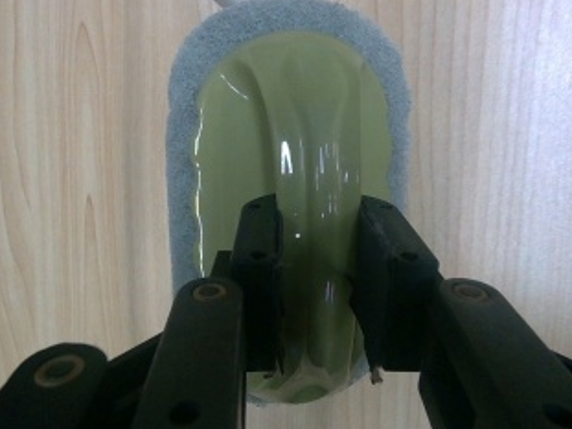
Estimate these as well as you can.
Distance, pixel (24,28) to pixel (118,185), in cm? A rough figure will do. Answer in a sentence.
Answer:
The vector from pixel (24,28) to pixel (118,185) has a length of 11 centimetres.
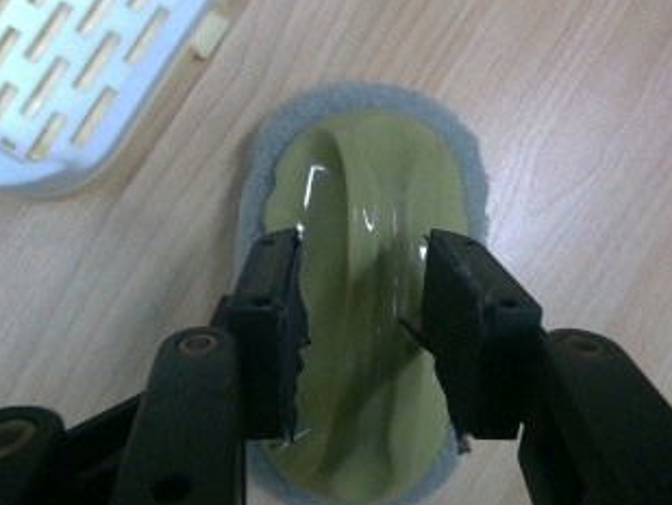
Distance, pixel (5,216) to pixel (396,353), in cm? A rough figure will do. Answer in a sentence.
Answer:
The vector from pixel (5,216) to pixel (396,353) has a length of 14 centimetres.
